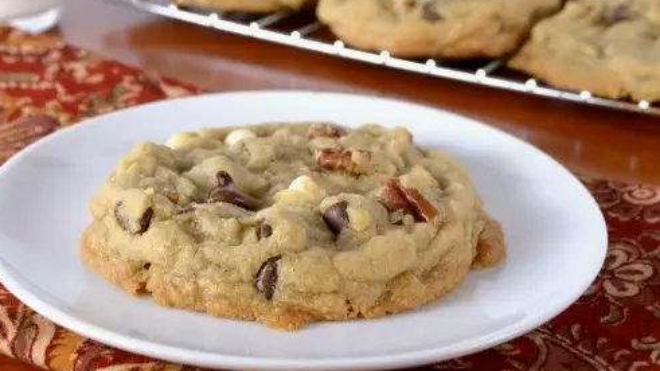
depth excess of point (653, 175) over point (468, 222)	10.3 centimeters
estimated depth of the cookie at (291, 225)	41.4 centimeters
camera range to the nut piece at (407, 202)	43.5 centimeters
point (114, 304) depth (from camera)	41.6 centimeters
